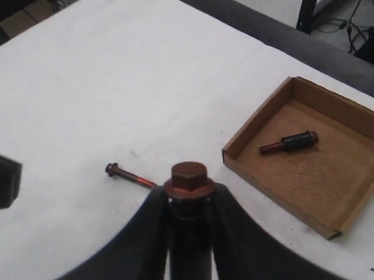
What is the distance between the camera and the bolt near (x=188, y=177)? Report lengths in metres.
0.105 metres, roughly.
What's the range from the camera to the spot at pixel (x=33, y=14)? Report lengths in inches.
65.2 inches or so.
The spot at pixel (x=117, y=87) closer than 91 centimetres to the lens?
Yes.
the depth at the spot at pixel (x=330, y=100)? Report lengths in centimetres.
That's 37.9 centimetres.
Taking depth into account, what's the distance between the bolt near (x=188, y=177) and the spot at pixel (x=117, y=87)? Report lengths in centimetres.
Roughly 39.7 centimetres.
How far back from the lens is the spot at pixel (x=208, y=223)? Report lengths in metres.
0.107 metres.
